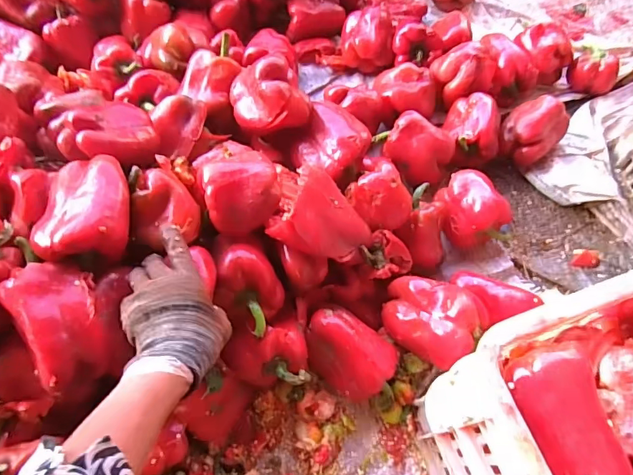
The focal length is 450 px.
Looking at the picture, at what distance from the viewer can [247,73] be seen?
589 millimetres

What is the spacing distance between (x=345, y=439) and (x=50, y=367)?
34.6 centimetres

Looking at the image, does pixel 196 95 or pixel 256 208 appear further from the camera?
pixel 196 95

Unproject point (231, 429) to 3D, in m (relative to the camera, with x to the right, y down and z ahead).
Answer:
(-0.104, 0.234, 0.548)

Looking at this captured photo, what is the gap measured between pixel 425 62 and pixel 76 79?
58.1 cm

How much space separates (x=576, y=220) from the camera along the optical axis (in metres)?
0.72

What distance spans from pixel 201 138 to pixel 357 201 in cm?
22.3

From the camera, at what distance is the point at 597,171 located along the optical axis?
0.72 meters

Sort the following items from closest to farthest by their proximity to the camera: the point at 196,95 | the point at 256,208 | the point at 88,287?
the point at 88,287 < the point at 256,208 < the point at 196,95

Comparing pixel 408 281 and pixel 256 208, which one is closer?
pixel 256 208

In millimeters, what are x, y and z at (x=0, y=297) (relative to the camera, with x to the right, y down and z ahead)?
(-290, 55, 406)

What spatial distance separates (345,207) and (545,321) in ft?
0.88

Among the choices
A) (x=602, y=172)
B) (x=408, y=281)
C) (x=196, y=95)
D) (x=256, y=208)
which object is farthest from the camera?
(x=602, y=172)

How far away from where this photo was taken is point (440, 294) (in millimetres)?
537

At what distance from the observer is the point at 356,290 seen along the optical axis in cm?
59.4

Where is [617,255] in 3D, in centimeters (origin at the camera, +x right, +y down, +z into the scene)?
(45.3, 2.8, 69.5)

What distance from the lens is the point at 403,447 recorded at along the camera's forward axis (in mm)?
555

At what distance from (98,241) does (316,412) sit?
32.2cm

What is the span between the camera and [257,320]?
504 millimetres

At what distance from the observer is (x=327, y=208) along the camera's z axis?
0.53m

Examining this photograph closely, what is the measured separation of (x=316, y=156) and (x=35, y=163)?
1.210ft

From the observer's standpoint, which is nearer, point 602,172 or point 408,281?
point 408,281

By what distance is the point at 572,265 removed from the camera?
677 mm
